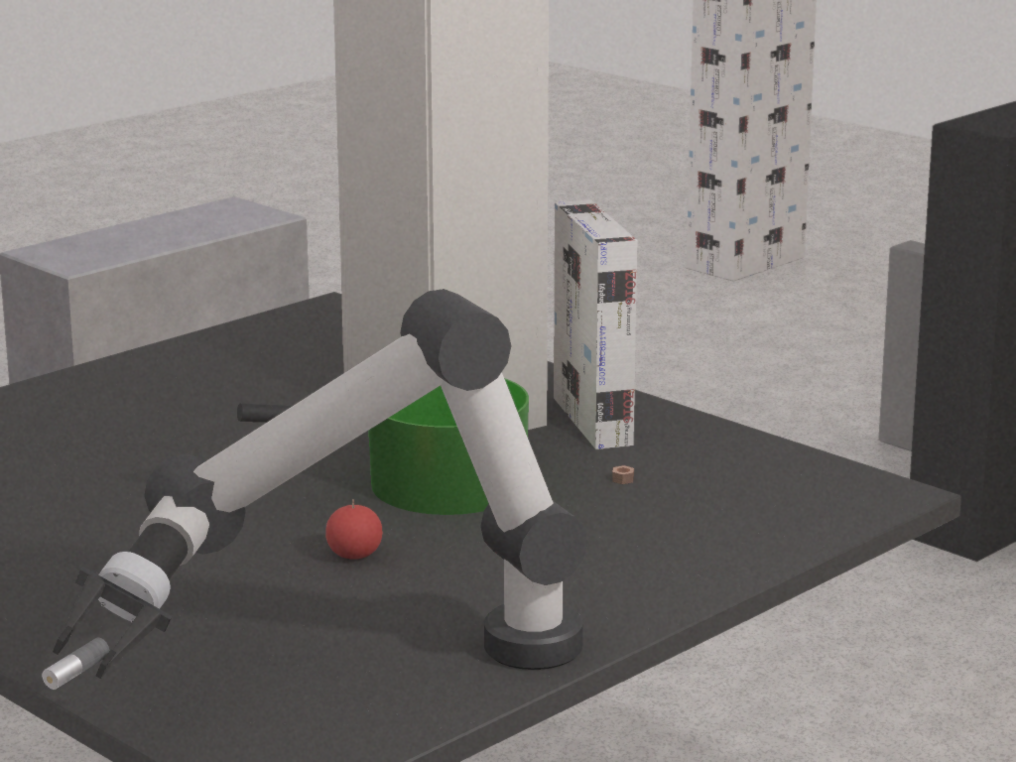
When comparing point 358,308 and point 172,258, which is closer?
point 358,308

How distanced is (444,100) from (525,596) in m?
0.72

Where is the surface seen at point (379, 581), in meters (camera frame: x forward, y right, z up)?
(2.556, -0.145, -0.227)

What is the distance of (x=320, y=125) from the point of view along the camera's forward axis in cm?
786.8

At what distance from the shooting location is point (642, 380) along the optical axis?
5418 mm

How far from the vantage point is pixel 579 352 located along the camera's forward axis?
296.6 cm

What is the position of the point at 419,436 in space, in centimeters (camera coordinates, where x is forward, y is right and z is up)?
(270.4, -10.6, -6.6)

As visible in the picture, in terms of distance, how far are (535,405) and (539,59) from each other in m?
0.46

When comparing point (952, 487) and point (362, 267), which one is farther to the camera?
point (952, 487)

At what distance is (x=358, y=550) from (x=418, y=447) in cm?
17.8

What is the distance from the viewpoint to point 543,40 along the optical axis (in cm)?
283.7

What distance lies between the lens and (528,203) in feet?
9.51

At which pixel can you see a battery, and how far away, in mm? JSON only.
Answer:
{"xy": [75, 663], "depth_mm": 2129}

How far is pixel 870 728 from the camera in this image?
380.2cm

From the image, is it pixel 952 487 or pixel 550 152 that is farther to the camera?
pixel 550 152

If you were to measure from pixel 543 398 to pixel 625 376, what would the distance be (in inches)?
5.56

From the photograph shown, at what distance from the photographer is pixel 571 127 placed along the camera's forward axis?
308.49 inches

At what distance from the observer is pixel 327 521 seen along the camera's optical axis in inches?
102.76
